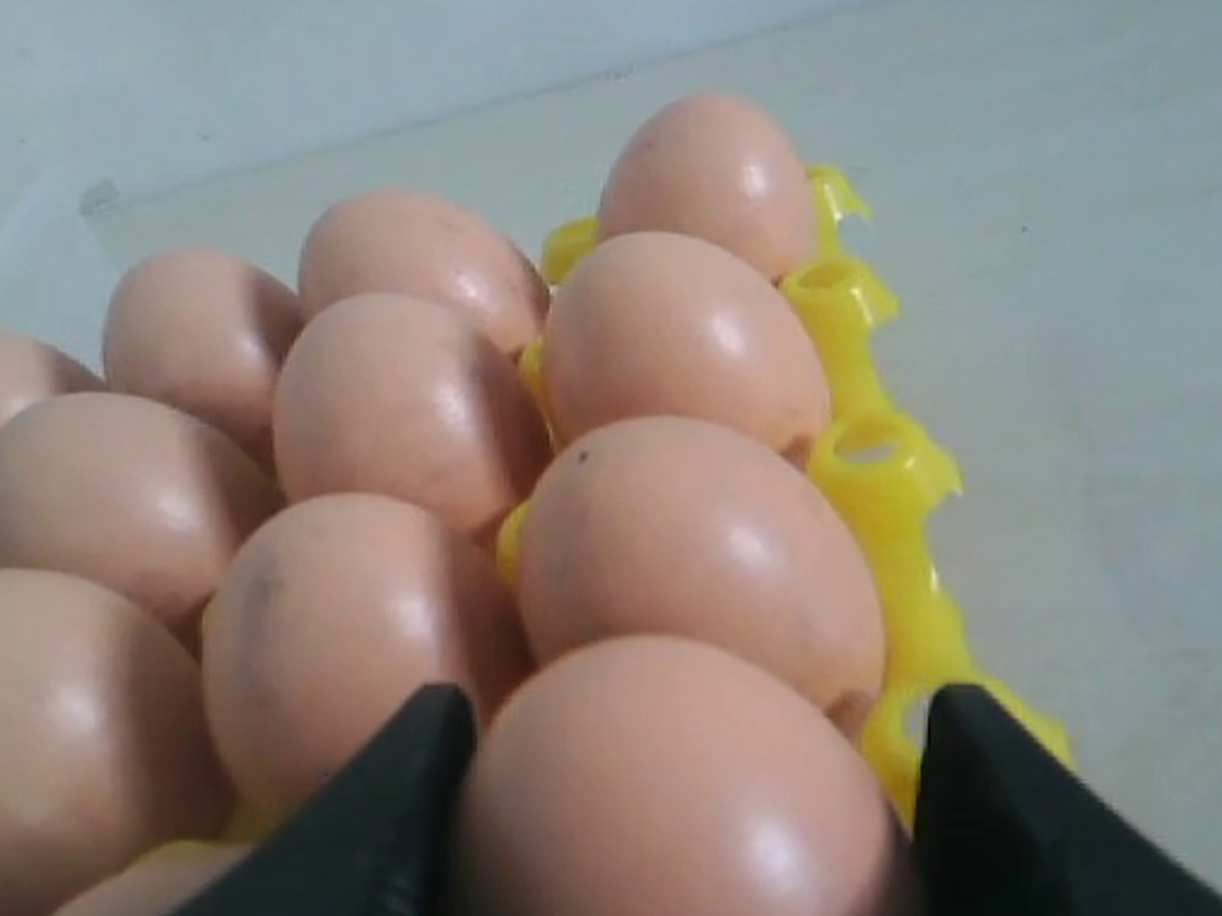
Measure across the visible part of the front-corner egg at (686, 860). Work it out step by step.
Real span ≈ 3.8 cm
Edge pixels: (456, 860), (912, 860)
Span in pixels = 912 − 456 = 456 px
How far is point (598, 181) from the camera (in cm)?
35.0
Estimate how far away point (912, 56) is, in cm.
34.5
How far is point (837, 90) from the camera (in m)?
0.344
